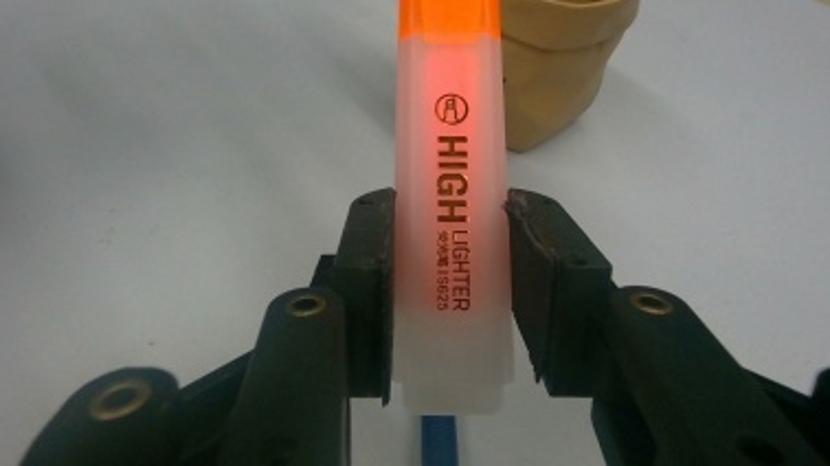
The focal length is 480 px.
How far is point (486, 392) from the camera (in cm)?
8.7
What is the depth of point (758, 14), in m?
0.30
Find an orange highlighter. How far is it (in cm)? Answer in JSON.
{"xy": [451, 227], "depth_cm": 8.4}
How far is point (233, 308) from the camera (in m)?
0.17
